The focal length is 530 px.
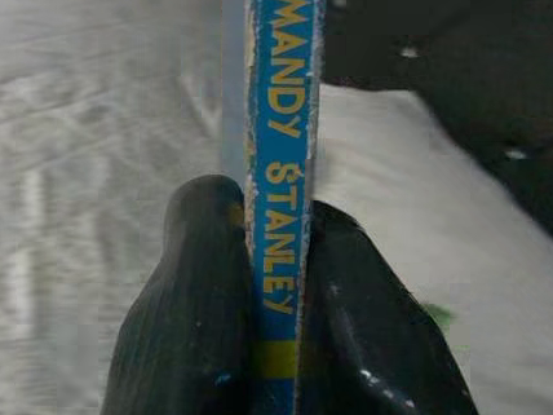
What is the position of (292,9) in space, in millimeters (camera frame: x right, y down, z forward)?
(2, -24, 63)

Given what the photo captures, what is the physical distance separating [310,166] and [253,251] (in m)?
0.014

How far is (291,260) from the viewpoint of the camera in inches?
2.77

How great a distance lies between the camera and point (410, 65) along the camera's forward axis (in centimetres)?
90.8

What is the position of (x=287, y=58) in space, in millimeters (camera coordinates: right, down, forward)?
(1, -18, 64)

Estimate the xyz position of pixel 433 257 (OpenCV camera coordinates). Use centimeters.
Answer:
(14.4, 4.6, 50.6)

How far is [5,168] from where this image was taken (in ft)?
1.963

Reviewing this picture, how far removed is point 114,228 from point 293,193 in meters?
0.557

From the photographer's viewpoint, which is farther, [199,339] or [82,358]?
[82,358]

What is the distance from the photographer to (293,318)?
73mm

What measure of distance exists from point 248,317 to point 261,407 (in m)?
0.018

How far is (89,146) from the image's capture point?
691mm

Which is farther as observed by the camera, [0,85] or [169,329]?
[0,85]

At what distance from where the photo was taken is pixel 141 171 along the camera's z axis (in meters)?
0.693

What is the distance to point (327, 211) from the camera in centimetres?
8.2

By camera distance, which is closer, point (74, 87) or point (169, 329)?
point (169, 329)

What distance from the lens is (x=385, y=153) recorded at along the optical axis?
0.615m

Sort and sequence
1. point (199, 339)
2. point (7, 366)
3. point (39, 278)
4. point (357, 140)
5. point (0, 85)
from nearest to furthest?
1. point (199, 339)
2. point (7, 366)
3. point (39, 278)
4. point (357, 140)
5. point (0, 85)

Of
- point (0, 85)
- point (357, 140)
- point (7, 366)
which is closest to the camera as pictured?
point (7, 366)

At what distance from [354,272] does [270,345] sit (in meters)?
0.016

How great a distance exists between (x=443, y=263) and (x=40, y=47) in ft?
2.388

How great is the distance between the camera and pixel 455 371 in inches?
2.55

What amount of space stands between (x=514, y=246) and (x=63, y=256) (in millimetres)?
451
